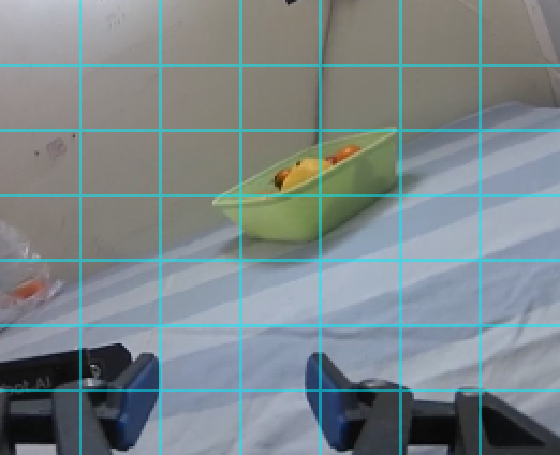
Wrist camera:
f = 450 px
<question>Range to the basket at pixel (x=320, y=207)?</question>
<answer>The distance between the camera and the basket at pixel (x=320, y=207) comes out to 38.0 cm.</answer>
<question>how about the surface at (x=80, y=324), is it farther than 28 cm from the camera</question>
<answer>yes</answer>
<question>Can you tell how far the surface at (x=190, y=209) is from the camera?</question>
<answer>The surface at (x=190, y=209) lies at roughly 64.9 cm from the camera.</answer>
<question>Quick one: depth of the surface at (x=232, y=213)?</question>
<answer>The surface at (x=232, y=213) sits 46.3 cm from the camera.</answer>
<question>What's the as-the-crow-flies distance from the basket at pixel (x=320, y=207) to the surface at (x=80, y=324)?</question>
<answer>A string stretched from the basket at pixel (x=320, y=207) to the surface at (x=80, y=324) would measure 29.4 cm.</answer>
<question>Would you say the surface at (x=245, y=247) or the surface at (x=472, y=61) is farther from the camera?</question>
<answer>For the surface at (x=245, y=247) versus the surface at (x=472, y=61), the deeper object is the surface at (x=472, y=61).</answer>
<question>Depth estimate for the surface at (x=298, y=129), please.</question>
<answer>The image puts the surface at (x=298, y=129) at a depth of 60.8 cm.</answer>
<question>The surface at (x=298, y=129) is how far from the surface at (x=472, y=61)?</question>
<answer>The real-world distance between the surface at (x=472, y=61) and the surface at (x=298, y=129) is approximately 27.2 cm.</answer>
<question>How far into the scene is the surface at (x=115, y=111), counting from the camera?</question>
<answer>The scene depth at the surface at (x=115, y=111) is 60.0 cm.</answer>
